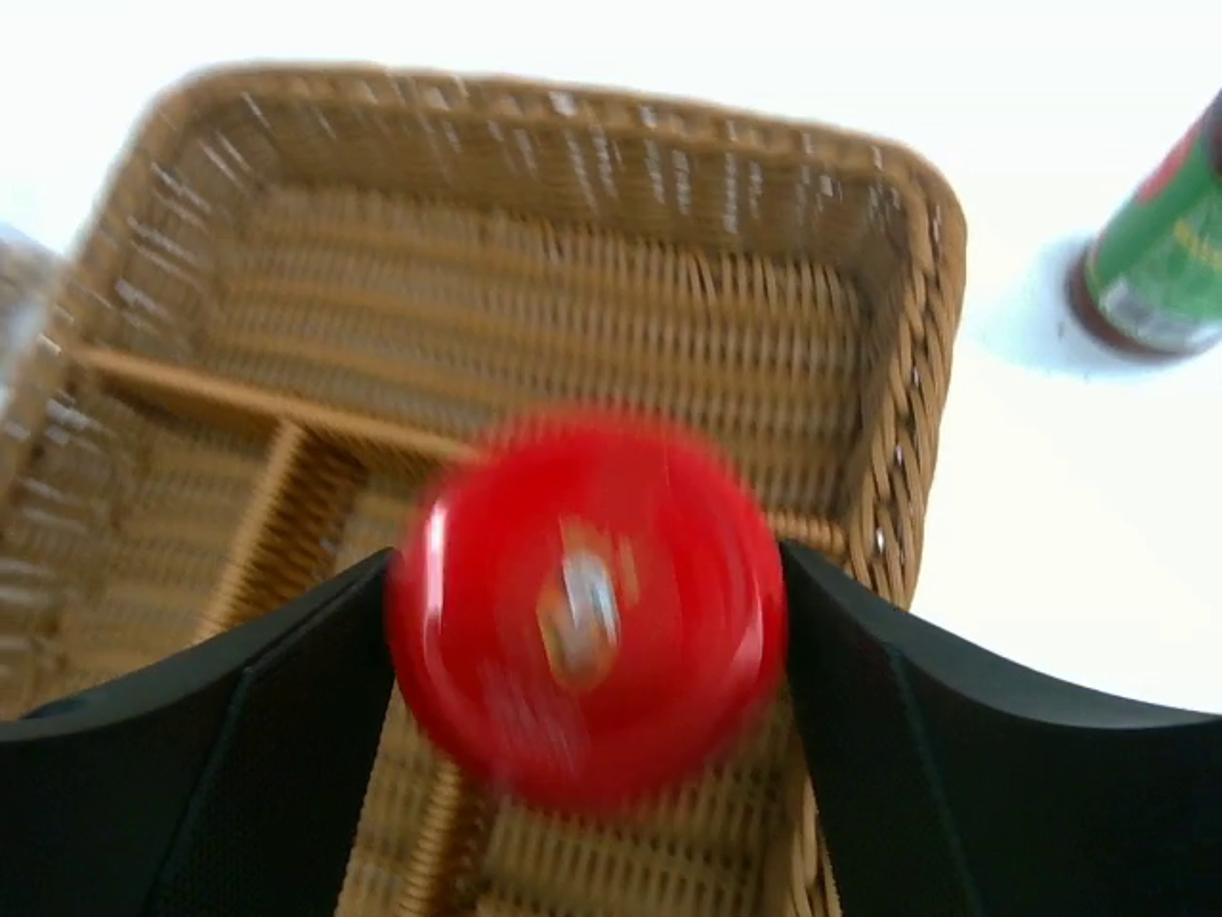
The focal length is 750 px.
- required jaw opening for the red cap seen at (587, 610) (m): 0.065
- true distance the red cap seen at (587, 610) to the yellow-capped sauce bottle seen at (1148, 277) (m): 0.213
- the yellow-capped sauce bottle seen at (1148, 277) vs the red cap seen at (587, 610) nearer: red cap
